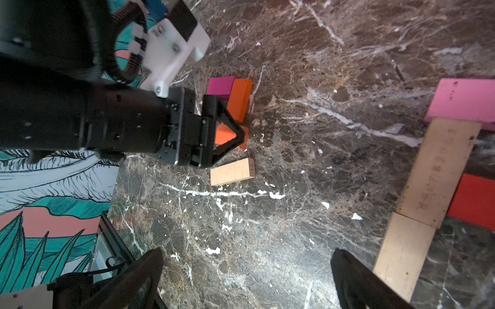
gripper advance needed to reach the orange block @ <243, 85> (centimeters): 21.7
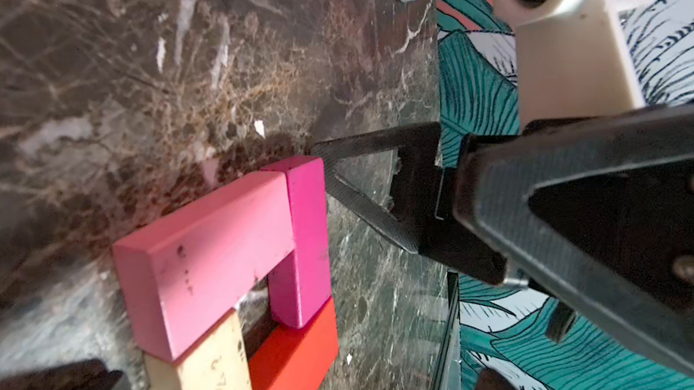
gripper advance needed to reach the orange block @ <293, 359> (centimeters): 3.6
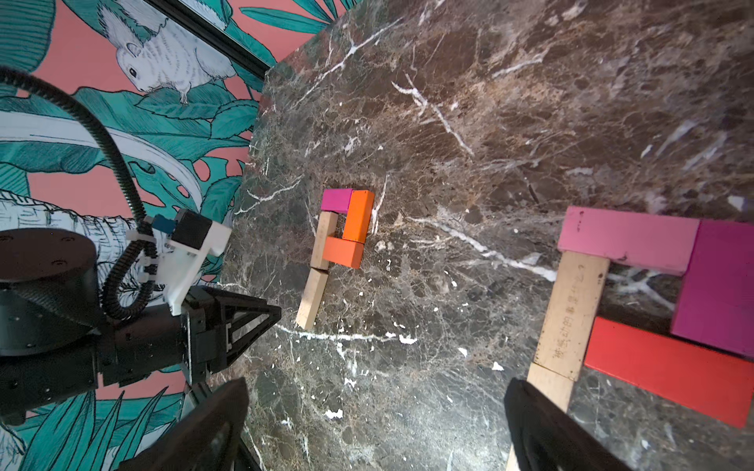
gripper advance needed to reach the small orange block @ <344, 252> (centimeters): 22.7
